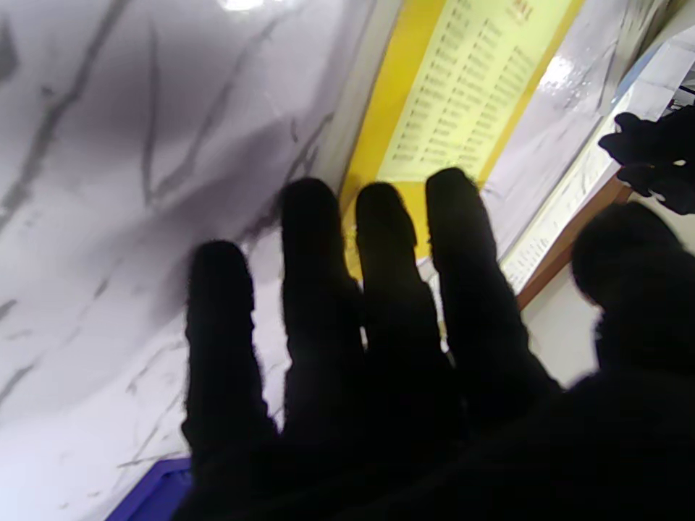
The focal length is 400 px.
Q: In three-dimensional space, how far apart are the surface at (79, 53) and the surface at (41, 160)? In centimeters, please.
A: I get 2.2cm.
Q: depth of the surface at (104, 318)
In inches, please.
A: That's 4.4in.
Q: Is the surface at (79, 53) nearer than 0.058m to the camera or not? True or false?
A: false
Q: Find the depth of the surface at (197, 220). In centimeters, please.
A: 11.5cm from the camera.
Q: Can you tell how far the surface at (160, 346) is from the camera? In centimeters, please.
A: Roughly 13.3cm from the viewpoint.
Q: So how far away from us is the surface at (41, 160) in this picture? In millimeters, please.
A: Depth: 81mm.
